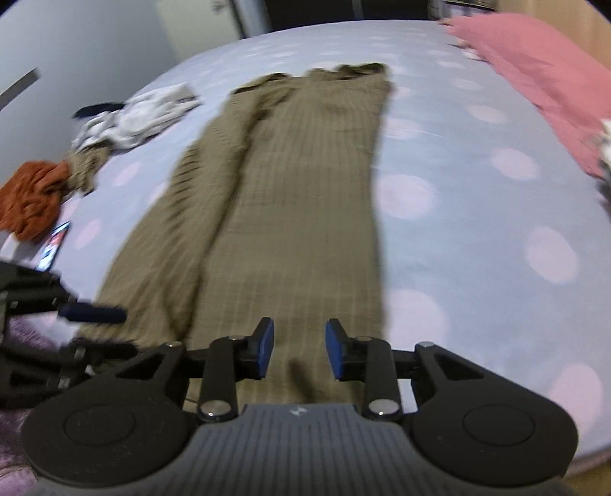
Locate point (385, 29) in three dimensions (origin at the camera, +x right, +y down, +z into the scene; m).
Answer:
(0.339, -0.928, 0.842)

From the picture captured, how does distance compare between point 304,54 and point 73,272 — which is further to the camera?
point 304,54

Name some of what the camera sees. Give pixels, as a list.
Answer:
- phone [54, 243]

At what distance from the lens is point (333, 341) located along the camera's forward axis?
10.7 cm

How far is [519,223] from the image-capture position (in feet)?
0.756

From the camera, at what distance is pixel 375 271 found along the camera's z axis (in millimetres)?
231

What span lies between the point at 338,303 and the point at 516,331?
151mm

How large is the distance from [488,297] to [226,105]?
52.6 centimetres

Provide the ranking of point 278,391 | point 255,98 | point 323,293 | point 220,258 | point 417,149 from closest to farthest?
point 278,391 < point 323,293 < point 220,258 < point 417,149 < point 255,98

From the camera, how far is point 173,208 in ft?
0.978

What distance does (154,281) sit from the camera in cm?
25.1

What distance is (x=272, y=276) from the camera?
23.8 cm

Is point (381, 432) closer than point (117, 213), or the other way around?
point (381, 432)

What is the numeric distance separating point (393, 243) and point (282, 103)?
0.339m

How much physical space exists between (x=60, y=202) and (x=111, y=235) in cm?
33.3

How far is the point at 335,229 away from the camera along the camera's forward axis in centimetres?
25.4

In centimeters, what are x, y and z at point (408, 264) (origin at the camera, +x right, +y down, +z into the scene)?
(9.2, 0.5, 23.6)

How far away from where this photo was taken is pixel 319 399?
0.568ft
